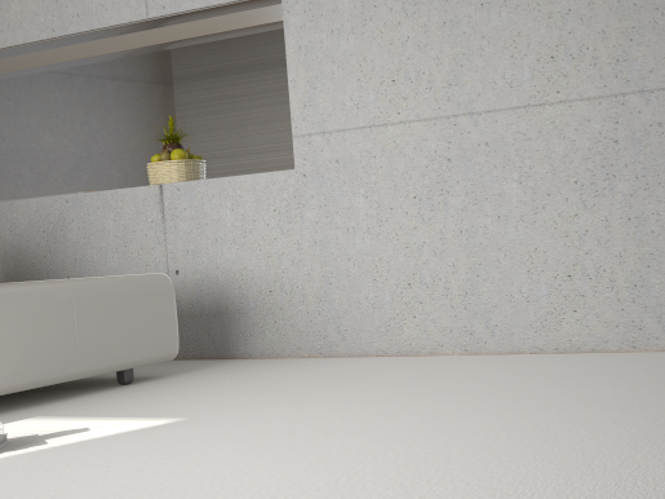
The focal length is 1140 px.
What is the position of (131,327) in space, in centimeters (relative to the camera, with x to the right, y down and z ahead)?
(-95, 37, 558)

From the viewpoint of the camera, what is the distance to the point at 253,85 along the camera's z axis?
11.4 metres

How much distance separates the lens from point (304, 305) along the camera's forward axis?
6.18m

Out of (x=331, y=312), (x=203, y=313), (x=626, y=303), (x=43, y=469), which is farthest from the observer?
(x=203, y=313)

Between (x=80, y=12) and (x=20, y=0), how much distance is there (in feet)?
1.70

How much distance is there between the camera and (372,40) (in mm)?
5852

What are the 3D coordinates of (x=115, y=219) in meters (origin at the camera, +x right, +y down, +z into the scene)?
(-1.27, -0.18, 6.89)

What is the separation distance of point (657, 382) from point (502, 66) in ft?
6.28

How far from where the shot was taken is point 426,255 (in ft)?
18.8

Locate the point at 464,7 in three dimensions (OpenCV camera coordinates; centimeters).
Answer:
(64, -119, 555)

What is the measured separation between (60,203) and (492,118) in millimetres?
2944

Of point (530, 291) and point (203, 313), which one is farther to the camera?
point (203, 313)

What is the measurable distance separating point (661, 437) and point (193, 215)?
3.88 m

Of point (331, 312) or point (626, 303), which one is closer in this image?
point (626, 303)

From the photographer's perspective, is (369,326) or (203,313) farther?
(203,313)

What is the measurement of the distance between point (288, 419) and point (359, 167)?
2.10 metres

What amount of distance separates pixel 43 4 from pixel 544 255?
359 cm

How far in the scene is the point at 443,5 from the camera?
562cm

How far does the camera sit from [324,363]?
5803 mm

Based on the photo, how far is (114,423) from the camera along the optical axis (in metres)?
4.43

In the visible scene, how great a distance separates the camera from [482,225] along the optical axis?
5559 mm

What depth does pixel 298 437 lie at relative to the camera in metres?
3.74

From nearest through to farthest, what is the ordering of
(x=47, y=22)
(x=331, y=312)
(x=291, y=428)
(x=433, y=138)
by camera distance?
(x=291, y=428)
(x=433, y=138)
(x=331, y=312)
(x=47, y=22)
